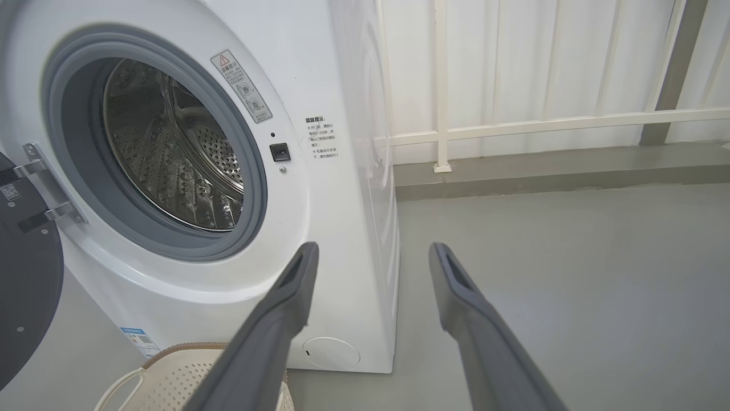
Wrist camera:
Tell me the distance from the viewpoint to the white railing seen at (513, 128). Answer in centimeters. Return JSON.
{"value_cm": 101.0}
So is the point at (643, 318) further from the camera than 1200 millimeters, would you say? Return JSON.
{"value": false}
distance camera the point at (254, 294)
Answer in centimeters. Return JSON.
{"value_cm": 45.4}
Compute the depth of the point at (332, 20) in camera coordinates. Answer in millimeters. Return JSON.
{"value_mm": 256}
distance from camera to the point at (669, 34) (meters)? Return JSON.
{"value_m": 0.839}
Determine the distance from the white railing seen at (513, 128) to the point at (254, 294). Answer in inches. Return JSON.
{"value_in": 39.4}
